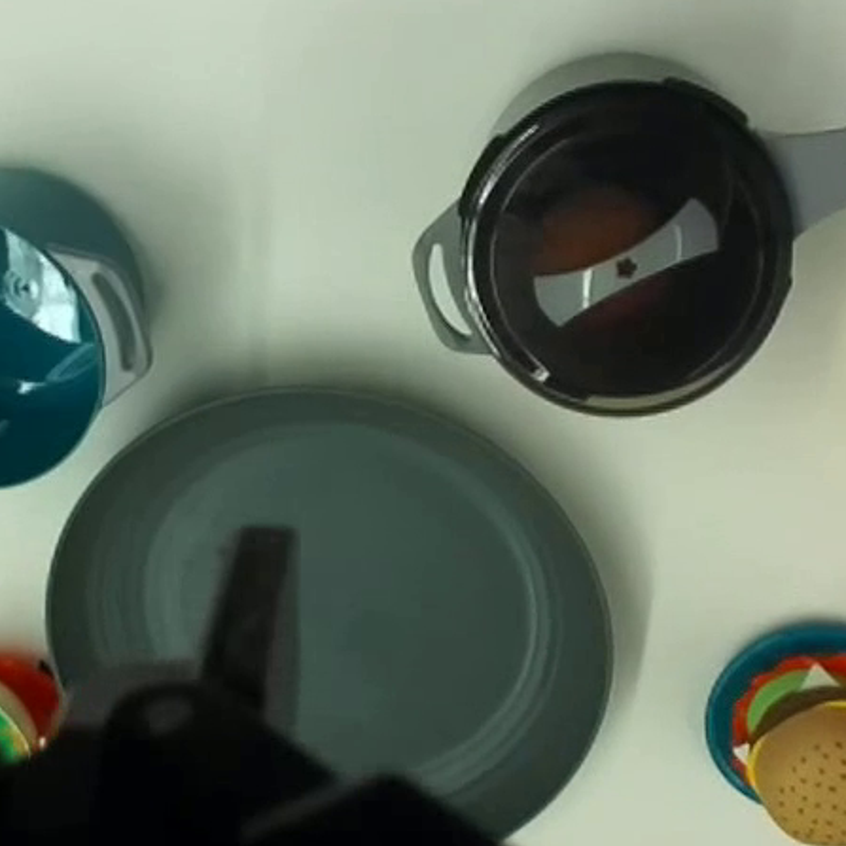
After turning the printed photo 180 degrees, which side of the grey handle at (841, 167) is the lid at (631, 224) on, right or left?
Right
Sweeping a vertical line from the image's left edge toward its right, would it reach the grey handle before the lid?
No
